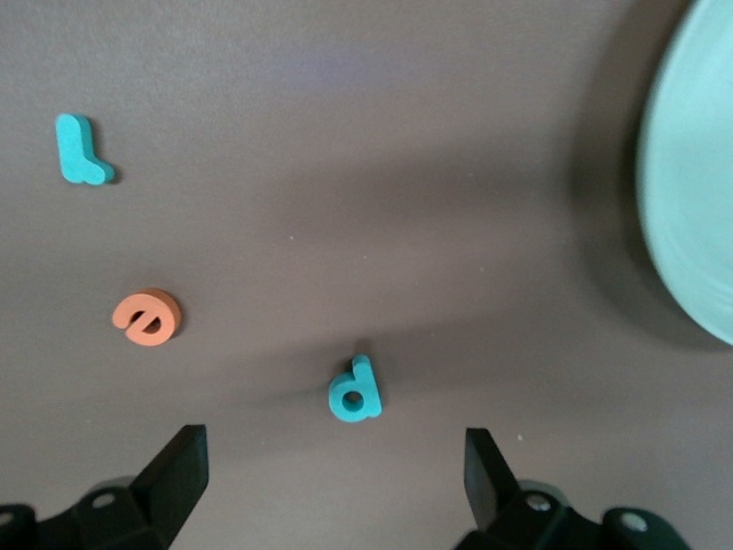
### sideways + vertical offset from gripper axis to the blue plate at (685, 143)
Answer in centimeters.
Move the gripper 14.0 cm to the right and 11.1 cm up.

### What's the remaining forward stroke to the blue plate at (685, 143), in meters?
0.027 m forward.

